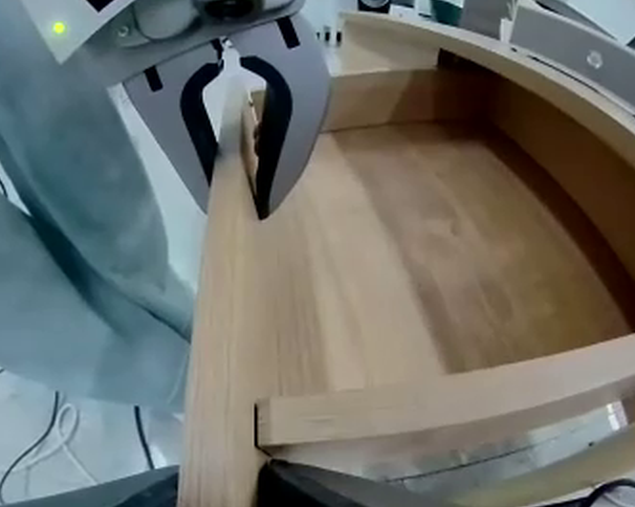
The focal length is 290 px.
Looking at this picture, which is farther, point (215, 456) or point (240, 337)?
point (240, 337)

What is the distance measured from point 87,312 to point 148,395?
13.2cm

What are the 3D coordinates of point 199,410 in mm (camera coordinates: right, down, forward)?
(-36, 49, 76)

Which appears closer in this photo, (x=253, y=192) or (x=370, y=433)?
(x=370, y=433)

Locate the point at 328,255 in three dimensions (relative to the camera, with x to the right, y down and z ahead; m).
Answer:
(0.007, 0.001, 0.202)

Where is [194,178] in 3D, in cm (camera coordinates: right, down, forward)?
(-6.8, -4.6, 15.8)

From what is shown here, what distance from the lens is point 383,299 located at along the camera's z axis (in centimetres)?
17.9

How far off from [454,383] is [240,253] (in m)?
0.097

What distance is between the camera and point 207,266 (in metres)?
0.110

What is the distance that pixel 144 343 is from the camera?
0.919 ft

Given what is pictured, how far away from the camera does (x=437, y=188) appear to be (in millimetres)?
251

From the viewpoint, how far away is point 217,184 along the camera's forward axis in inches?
5.74

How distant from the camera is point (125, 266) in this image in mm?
266

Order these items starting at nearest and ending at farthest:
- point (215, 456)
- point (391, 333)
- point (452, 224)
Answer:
1. point (215, 456)
2. point (391, 333)
3. point (452, 224)

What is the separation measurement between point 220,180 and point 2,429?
24.78 inches

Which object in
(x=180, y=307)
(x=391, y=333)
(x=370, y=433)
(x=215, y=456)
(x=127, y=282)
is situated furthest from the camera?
(x=180, y=307)

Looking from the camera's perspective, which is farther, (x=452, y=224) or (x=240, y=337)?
(x=452, y=224)

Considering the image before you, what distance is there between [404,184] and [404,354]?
0.150 m

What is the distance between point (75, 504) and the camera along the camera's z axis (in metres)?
0.036

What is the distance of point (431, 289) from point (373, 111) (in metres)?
0.220

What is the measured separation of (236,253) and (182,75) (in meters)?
0.092

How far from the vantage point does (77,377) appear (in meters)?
0.214

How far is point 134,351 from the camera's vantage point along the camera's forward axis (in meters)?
0.266
